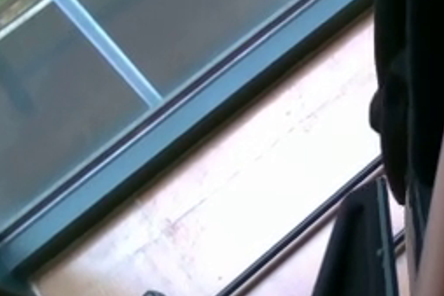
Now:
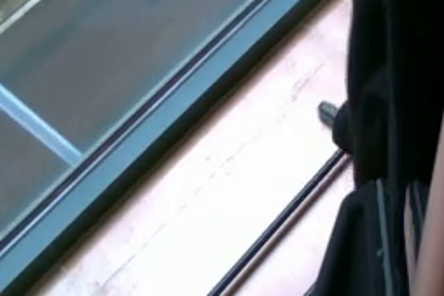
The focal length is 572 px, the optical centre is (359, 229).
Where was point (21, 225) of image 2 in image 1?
[105, 154]
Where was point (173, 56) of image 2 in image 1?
[269, 6]
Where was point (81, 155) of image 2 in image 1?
[161, 97]
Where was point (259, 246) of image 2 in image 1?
[329, 205]
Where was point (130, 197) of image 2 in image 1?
[209, 140]
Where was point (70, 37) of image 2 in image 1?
out of view
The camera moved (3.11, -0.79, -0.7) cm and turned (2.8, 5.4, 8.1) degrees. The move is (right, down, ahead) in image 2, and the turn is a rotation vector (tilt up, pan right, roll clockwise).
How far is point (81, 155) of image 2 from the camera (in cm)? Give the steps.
In image 1: (161, 97)
Lens distortion: small
Corrected for the turn = (161, 97) rotated by (-2.8, -5.4, -8.1) degrees = (85, 155)
Parallax in x = 85 - 81 = 4 px, too small to triangulate
Depth by eye: about 125.4 cm
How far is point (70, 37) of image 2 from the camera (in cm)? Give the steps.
In image 1: out of view, so can't triangulate
Depth by eye: about 103.6 cm
